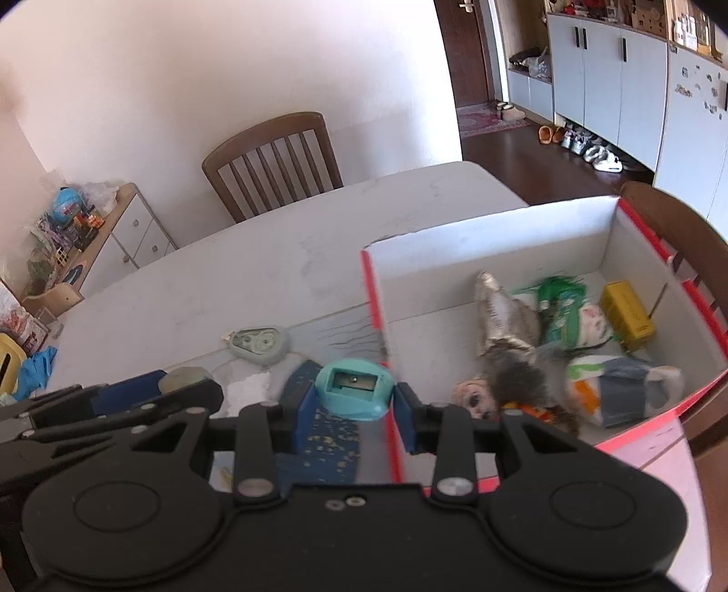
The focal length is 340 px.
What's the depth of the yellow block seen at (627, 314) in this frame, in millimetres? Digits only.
255
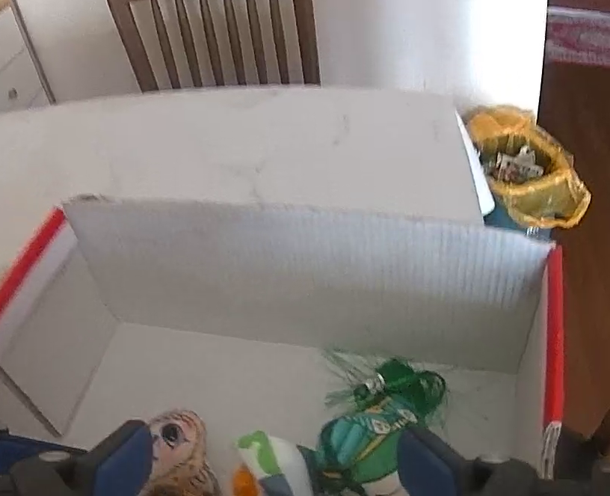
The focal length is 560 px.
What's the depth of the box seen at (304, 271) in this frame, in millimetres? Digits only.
299
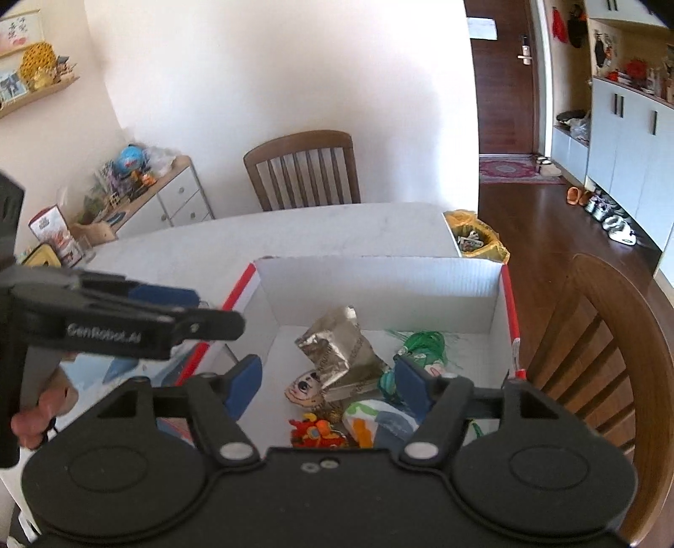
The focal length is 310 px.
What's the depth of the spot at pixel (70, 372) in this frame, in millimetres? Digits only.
429
